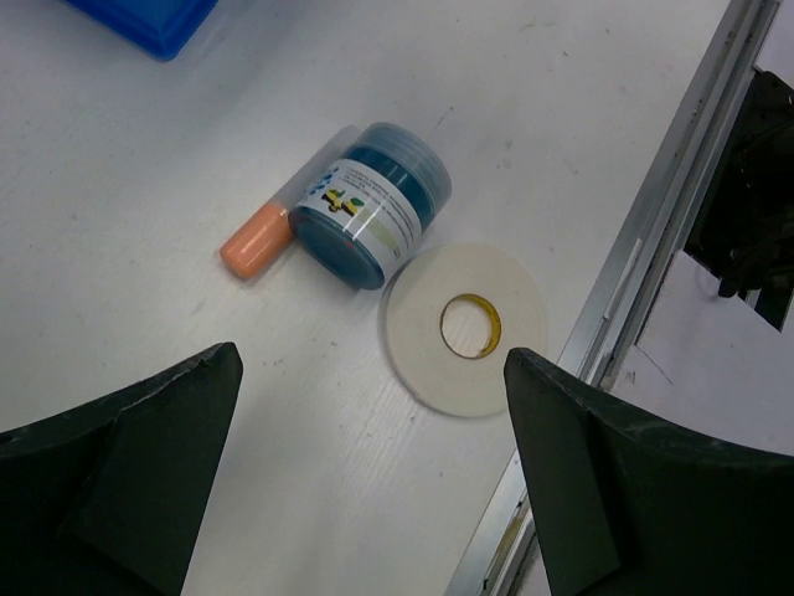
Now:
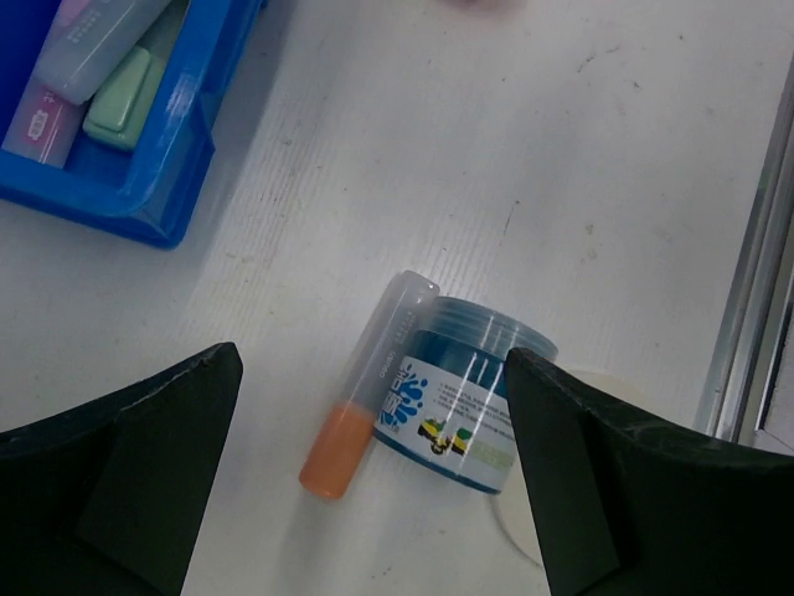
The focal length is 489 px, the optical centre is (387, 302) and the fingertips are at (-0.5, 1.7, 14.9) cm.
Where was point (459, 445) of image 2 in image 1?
[351, 208]
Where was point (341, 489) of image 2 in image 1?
[253, 268]
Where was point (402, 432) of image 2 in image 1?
[309, 200]
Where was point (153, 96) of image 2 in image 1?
out of view
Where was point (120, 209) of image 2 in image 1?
out of view
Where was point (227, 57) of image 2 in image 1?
out of view
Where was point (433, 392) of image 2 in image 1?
[340, 173]
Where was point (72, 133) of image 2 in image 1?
out of view
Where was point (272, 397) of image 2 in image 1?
[215, 192]
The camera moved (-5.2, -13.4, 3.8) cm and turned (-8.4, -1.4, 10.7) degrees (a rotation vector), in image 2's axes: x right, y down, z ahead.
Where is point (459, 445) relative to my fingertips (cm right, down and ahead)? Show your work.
Same point in image 1: (351, 208)
Lens distortion: small
Corrected for the turn = (351, 208) rotated by (8.4, 1.4, -10.7) degrees = (337, 139)
Parallax in y = 139 − 445 = -306 px
Pixels from centre = 139 − 302 = -163 px
Depth = (focal length × move down − pixels from centre × move ahead) / parallax = (489 × (-13.4) − (-163) × 3.8) / (-306) = (-6552.6 − (-619.4)) / (-306) = -5933.2 / (-306) = 19.4 cm
Right of the camera = (x − centre x) × depth / focal length = (459 − 387) × 19.4 / 489 = 2.9 cm
Down from the camera = (y − centre y) × depth / focal length = (445 − 302) × 19.4 / 489 = 5.7 cm
From the fingertips = (right, down, depth) − fingertips = (2.9, 5.7, 19.4) − (-0.5, 1.7, 14.9) = (3.4, 4.0, 4.5) cm
Between the fingers? no
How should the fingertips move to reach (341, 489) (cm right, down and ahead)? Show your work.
Same point in image 1: (253, 268)
Lens distortion: small
Corrected for the turn = (253, 268) rotated by (8.4, 1.4, -10.7) degrees = (253, 221)
Parallax in y = 221 − 489 = -268 px
Pixels from centre = 221 − 302 = -81 px
Depth = (focal length × move down − pixels from centre × move ahead) / parallax = (489 × (-13.4) − (-81) × 3.8) / (-268) = (-6552.6 − (-307.8)) / (-268) = -6244.8 / (-268) = 23.3 cm
Right of the camera = (x − centre x) × depth / focal length = (341 − 387) × 23.3 / 489 = -2.2 cm
Down from the camera = (y − centre y) × depth / focal length = (489 − 302) × 23.3 / 489 = 8.9 cm
From the fingertips = (right, down, depth) − fingertips = (-2.2, 8.9, 23.3) − (-0.5, 1.7, 14.9) = (-1.7, 7.2, 8.4) cm
Between the fingers? no
